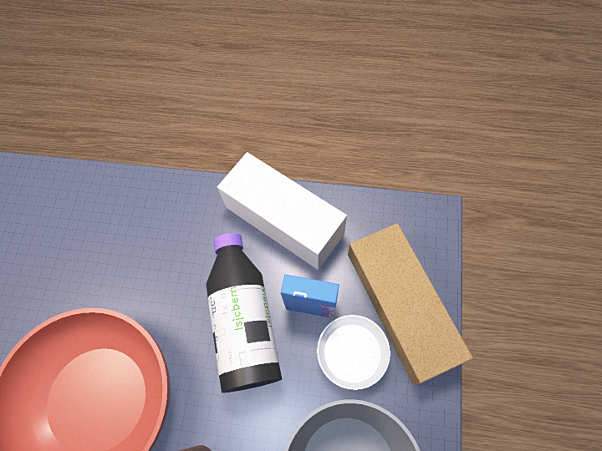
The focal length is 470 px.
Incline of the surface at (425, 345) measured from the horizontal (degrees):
0
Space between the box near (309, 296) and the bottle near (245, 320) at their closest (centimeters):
1.6
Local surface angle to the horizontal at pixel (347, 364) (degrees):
0
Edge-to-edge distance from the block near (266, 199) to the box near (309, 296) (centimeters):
3.1
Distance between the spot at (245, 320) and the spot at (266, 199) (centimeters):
12.6
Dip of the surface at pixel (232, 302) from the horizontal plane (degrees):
3
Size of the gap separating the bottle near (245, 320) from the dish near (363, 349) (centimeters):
3.8
